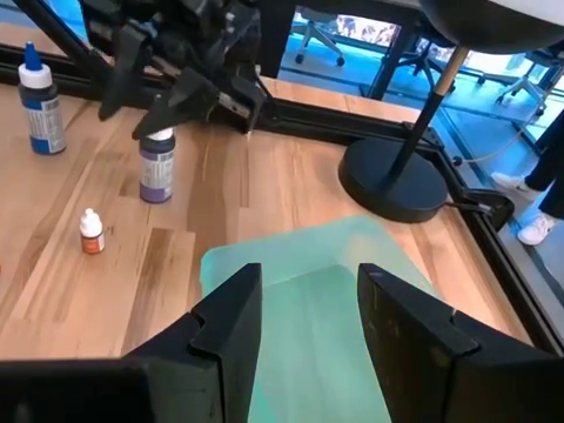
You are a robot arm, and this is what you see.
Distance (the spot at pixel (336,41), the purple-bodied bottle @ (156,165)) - 336 cm
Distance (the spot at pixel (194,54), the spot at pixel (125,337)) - 25 cm
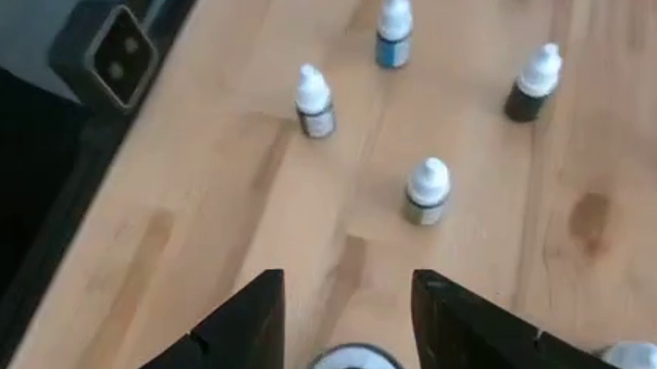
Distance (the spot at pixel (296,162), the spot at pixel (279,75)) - 6 cm
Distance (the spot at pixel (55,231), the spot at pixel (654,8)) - 36 cm
